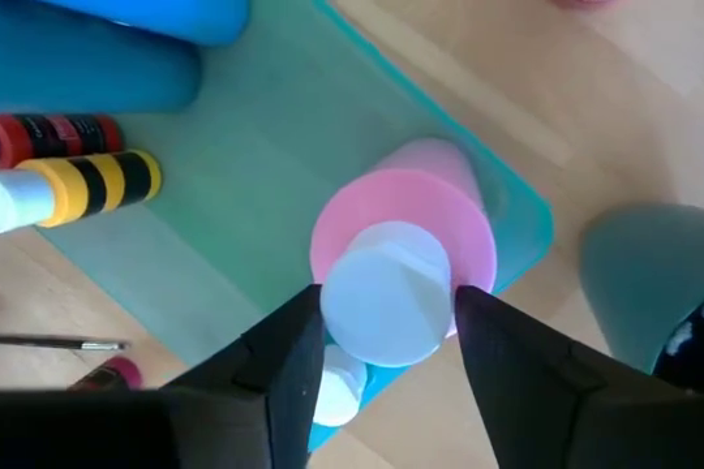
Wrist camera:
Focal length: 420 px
Q1. what correction lines the end effector up with the pink bottle at (x=404, y=266)? horizontal and vertical
Reply in plain English.
A1. Move 0 mm to the right and 15 mm up to align with the pink bottle at (x=404, y=266).

